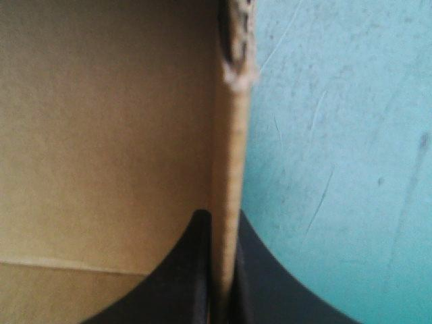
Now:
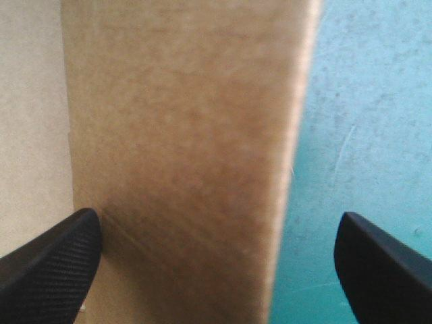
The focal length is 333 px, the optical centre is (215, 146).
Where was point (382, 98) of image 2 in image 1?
[344, 71]
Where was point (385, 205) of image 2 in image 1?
[352, 157]
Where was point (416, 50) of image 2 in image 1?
[368, 35]
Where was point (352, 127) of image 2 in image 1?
[323, 93]
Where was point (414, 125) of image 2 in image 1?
[370, 92]
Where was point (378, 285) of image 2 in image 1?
on the gripper
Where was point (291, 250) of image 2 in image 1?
[278, 198]
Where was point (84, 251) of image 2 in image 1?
on the gripper
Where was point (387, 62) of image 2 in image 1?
[346, 44]
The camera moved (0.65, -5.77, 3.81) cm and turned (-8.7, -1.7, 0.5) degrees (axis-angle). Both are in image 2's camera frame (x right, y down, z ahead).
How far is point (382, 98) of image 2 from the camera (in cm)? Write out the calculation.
In image 1: (344, 71)
Lens distortion: small
Without the rotation = (344, 71) rotated by (8.7, 1.7, -0.5) degrees = (361, 13)
Shift in y = 13 - 98 = -85 px
Pixels from centre = 13 - 146 = -133 px
Depth = (focal length * move down - pixels from centre * move ahead) / shift = (333 * (-5.77) - (-133) * 3.81) / (-85) = (-1921.41 - (-506.73)) / (-85) = -1414.68 / (-85) = 16.6 cm
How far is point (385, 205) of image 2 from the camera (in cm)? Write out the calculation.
In image 1: (352, 157)
Lens distortion: small
Without the rotation = (352, 157) rotated by (8.7, 1.7, -0.5) degrees = (365, 105)
Shift in y = 105 - 205 = -100 px
Pixels from centre = 105 - 146 = -41 px
Depth = (focal length * move down - pixels from centre * move ahead) / shift = (333 * (-5.77) - (-41) * 3.81) / (-100) = (-1921.41 - (-156.21)) / (-100) = -1765.2 / (-100) = 17.7 cm
